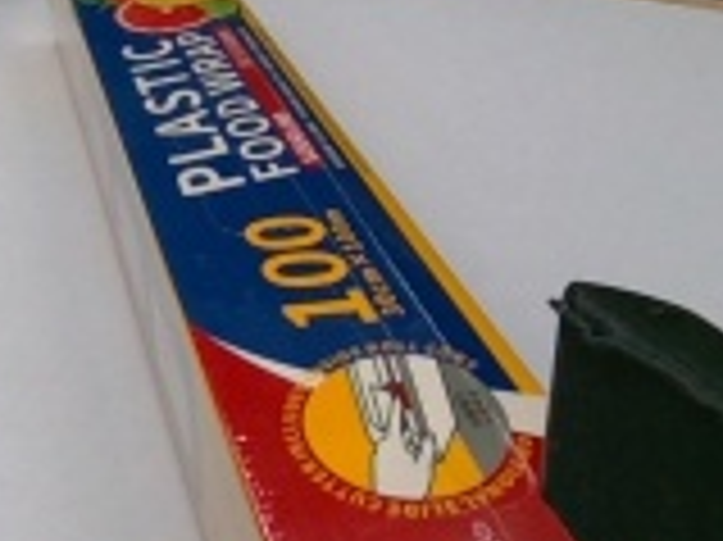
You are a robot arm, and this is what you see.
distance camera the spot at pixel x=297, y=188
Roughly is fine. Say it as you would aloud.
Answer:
eight inches
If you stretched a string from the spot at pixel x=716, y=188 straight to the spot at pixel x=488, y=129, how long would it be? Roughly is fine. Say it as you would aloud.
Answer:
three inches
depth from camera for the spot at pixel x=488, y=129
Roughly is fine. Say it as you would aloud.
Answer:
fourteen inches
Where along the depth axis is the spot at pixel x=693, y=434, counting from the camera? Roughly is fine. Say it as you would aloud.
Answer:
three inches
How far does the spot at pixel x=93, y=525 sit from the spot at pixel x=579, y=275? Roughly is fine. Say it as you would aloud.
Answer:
six inches
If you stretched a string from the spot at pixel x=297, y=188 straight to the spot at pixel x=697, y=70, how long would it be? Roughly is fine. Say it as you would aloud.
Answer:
ten inches
